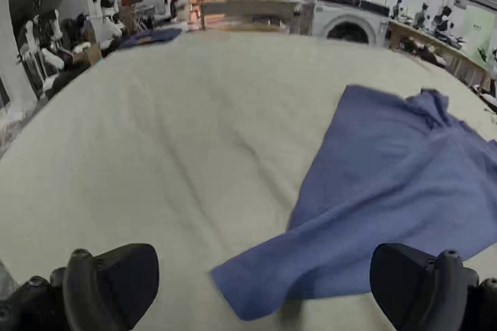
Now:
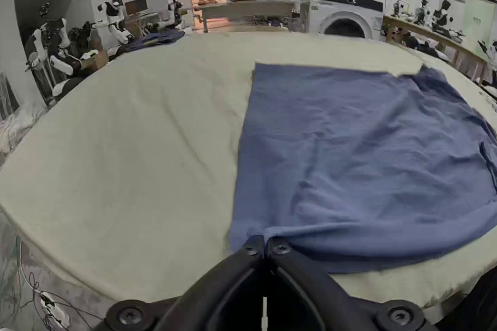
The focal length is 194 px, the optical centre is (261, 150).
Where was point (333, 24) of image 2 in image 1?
[336, 27]
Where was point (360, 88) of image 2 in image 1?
[383, 114]
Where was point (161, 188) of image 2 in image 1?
[164, 259]
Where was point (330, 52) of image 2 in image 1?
[342, 62]
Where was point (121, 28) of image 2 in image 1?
[116, 20]
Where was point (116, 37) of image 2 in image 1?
[110, 30]
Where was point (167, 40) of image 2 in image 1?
[162, 39]
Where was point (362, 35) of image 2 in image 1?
[365, 40]
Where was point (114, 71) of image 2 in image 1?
[105, 72]
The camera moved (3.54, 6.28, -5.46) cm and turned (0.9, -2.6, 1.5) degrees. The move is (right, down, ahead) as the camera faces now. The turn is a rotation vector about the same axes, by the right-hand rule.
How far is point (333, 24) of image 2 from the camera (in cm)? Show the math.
Match in image 1: (336, 27)
Lens distortion: too large to triangulate
Depth: about 120.0 cm
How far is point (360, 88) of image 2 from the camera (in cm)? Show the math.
Match in image 1: (383, 114)
Lens distortion: too large to triangulate
Depth: about 36.3 cm
